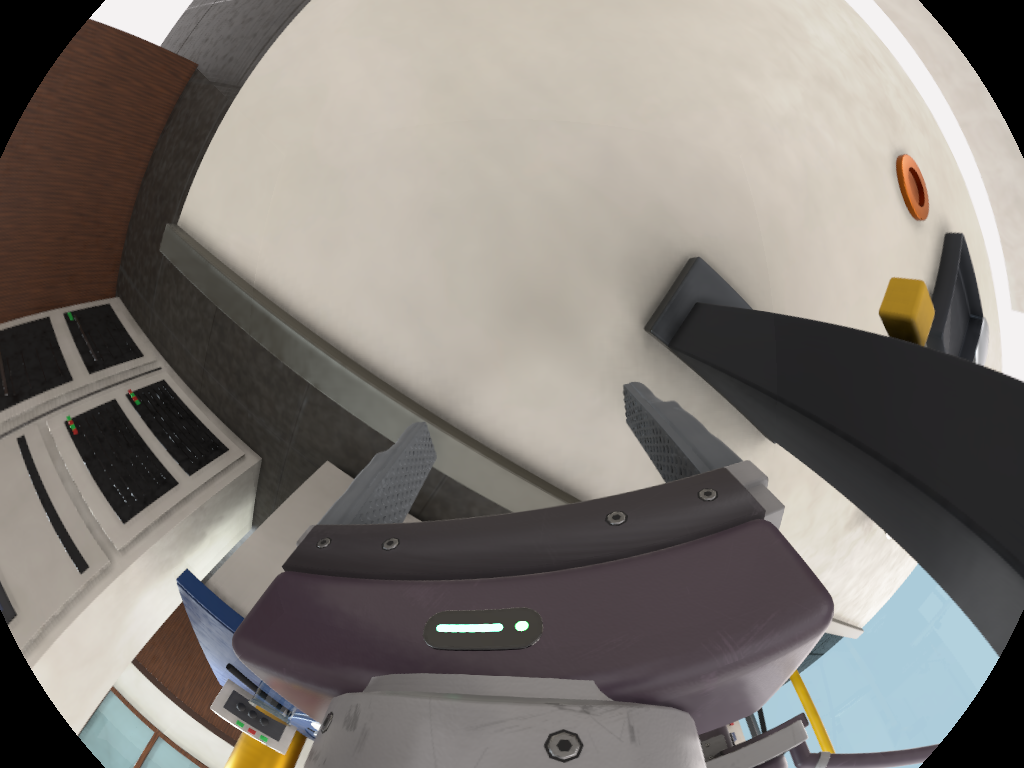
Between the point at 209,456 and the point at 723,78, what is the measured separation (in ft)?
5.534

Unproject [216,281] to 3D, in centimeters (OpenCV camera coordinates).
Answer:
(-24.3, -8.4, 19.3)

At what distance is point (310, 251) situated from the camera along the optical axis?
0.200 metres

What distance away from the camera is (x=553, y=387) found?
0.718ft

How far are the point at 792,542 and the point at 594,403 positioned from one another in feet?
1.004

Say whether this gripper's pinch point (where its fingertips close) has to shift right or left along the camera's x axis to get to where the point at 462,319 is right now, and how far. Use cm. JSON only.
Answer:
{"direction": "left", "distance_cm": 3.9}

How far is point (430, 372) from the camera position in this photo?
0.220 m

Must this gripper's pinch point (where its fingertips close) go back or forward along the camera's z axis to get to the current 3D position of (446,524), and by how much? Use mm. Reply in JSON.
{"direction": "back", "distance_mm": 111}

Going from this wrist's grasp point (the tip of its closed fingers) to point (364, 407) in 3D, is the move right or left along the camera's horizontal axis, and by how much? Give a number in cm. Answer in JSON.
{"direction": "left", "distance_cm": 10.8}

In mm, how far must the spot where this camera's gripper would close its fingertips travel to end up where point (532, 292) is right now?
81

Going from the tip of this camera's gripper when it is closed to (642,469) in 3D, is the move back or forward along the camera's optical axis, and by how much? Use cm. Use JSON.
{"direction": "forward", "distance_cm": 4.8}

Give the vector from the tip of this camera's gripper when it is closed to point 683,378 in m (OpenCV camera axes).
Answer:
(0.111, -0.026, 0.028)

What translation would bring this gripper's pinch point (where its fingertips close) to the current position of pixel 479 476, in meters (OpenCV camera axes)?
(-0.030, 0.041, 0.039)

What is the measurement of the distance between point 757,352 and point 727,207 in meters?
0.137

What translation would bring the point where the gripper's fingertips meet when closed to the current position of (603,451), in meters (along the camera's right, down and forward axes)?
(0.057, 0.026, 0.046)

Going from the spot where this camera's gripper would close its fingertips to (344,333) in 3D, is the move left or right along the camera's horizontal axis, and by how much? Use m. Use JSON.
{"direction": "left", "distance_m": 0.126}

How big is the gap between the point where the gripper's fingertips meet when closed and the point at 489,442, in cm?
5.6

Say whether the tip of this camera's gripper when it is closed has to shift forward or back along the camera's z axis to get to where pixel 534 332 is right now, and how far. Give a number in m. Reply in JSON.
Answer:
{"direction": "forward", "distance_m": 0.025}

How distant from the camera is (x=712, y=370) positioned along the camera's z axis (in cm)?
14.6

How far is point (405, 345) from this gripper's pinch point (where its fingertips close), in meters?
0.097
